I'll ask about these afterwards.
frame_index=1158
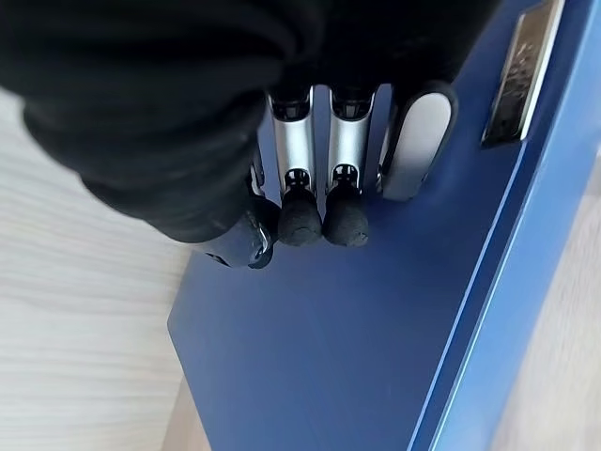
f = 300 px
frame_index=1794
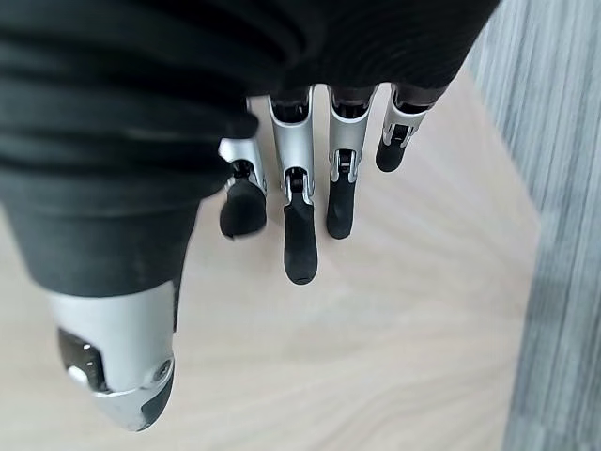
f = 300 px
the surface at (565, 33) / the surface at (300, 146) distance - 0.850 m.
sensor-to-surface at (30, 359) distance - 0.118 m.
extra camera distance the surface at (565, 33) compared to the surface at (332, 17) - 0.551 m.
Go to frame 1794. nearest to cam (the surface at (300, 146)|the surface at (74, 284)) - The surface at (74, 284).
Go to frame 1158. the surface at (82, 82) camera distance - 0.039 m.
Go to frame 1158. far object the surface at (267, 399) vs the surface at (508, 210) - The surface at (267, 399).
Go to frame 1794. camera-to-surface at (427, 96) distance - 0.122 m.
